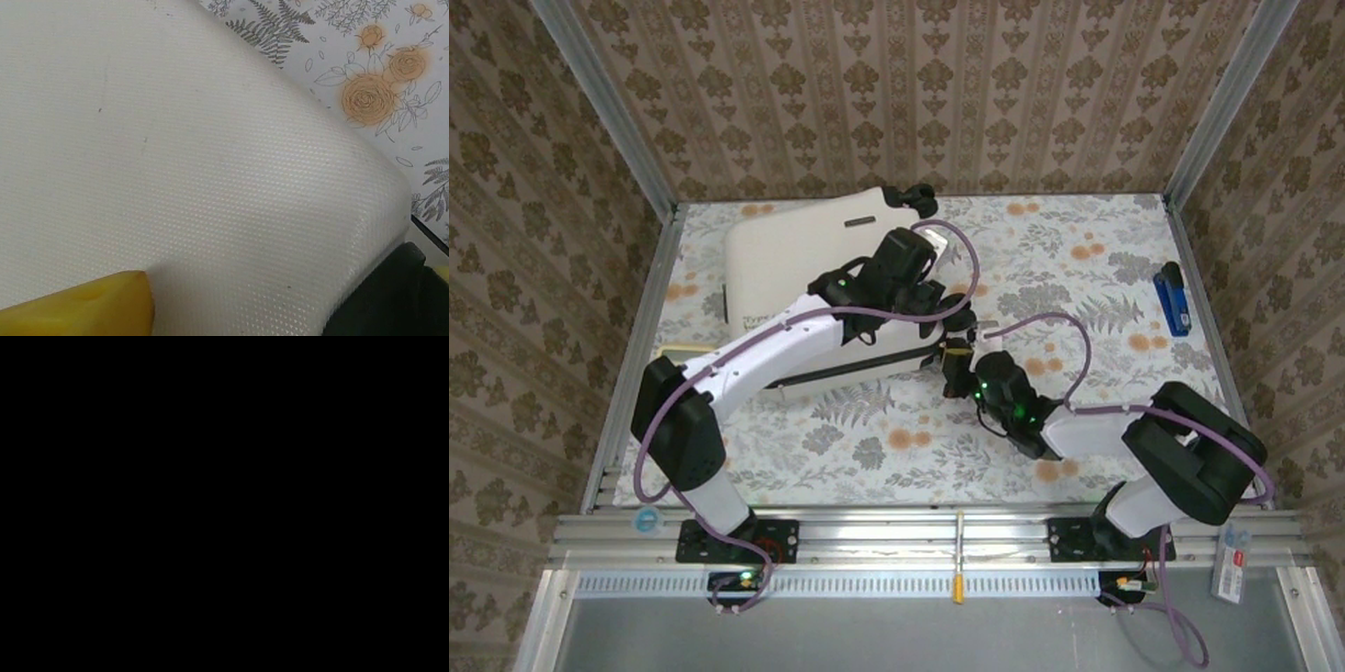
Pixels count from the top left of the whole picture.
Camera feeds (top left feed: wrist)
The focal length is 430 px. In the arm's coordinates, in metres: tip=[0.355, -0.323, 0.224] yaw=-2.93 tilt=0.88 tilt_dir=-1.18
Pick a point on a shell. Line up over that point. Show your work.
Shell: pixel (144, 123)
Going straight down, the gripper lands at: (286, 291)
Offset right in the picture ≈ -0.034 m
Offset up in the picture ≈ 0.041 m
Picture right, in the arm's axes = (cos(yaw), sin(yaw)) = (cos(-2.93), sin(-2.93)) = (-0.978, -0.210)
Picture up, in the arm's axes = (-sin(yaw), cos(yaw)) = (0.210, -0.978)
Move = offset right * picture right + offset up * picture up = -0.034 * (-0.978, -0.210) + 0.041 * (0.210, -0.978) = (0.042, -0.033) m
Target = tip + move = (0.355, -0.323) + (0.042, -0.033) = (0.397, -0.356) m
Length of the move = sqrt(0.042^2 + (-0.033)^2) = 0.053 m
Lined up before the move (within 0.02 m)? 0.053 >= 0.02, so no
